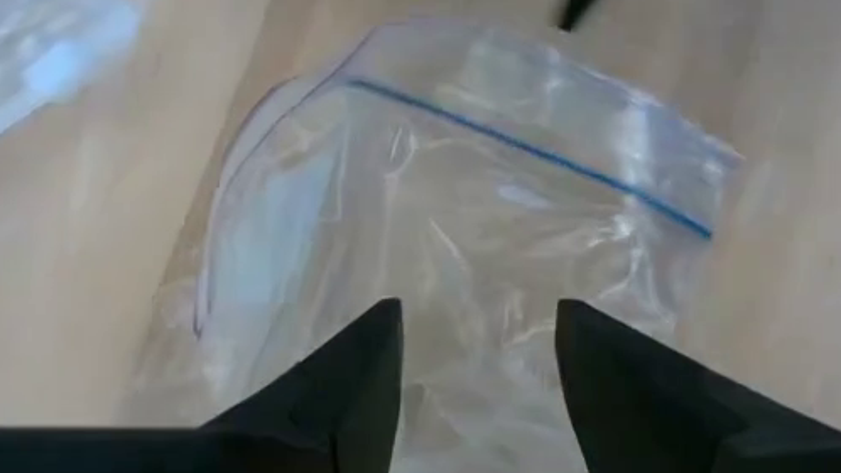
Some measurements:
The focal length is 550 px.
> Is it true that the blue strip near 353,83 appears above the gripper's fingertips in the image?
yes
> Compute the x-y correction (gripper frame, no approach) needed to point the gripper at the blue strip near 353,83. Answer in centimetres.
left 2.5 cm, up 4.2 cm
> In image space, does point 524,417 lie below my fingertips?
yes
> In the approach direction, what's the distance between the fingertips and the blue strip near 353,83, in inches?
1.8 in
